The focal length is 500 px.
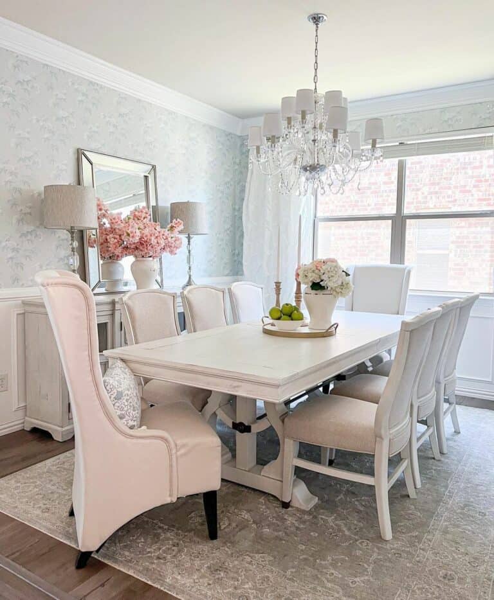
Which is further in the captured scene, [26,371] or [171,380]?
[26,371]

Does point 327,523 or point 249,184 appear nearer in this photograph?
point 327,523

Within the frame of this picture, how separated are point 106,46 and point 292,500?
10.2 ft

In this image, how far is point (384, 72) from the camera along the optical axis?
3824 mm

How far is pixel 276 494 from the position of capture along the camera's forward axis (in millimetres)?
2396

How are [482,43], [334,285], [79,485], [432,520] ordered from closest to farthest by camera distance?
[79,485] → [432,520] → [334,285] → [482,43]

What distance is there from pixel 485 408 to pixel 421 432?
1.08 meters

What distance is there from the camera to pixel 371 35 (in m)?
3.16

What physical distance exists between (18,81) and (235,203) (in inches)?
103

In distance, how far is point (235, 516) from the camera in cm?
224

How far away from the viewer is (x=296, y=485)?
7.72 feet

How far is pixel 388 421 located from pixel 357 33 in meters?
2.44

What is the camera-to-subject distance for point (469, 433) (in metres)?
3.36

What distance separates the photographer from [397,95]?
441 cm

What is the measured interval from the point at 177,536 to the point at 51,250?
2.19 meters

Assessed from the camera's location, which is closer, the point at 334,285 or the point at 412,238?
the point at 334,285

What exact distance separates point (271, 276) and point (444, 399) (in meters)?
2.08

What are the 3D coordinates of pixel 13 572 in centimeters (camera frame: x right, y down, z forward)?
(-87, 101, 184)

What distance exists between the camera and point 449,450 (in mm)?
3055

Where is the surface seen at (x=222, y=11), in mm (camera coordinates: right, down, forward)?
(-144, -1677, 2881)

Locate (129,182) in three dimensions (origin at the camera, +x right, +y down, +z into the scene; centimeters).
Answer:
(-95, -96, 401)

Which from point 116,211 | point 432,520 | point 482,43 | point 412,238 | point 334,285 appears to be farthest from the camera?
point 412,238

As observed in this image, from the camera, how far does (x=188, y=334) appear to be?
2.84 m
